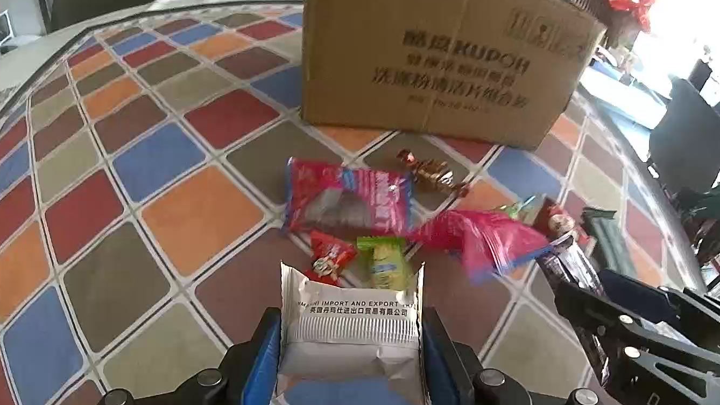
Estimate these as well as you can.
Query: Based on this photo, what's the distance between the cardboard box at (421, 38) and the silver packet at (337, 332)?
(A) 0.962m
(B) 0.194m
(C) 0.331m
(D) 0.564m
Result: B
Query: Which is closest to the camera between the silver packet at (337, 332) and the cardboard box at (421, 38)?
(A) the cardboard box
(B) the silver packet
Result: B
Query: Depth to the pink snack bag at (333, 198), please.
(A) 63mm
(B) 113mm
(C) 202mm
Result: C
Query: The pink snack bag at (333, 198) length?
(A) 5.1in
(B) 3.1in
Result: B
